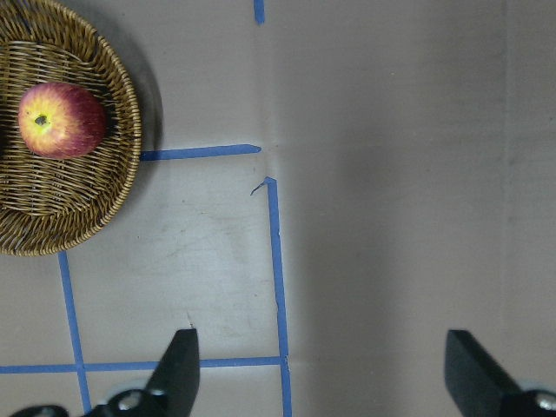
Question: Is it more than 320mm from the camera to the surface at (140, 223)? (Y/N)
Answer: Y.

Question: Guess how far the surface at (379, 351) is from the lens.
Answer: 440mm.

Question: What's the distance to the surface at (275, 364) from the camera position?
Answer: 447mm.

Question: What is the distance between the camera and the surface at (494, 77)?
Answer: 392mm.

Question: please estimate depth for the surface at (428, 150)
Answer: 405mm.

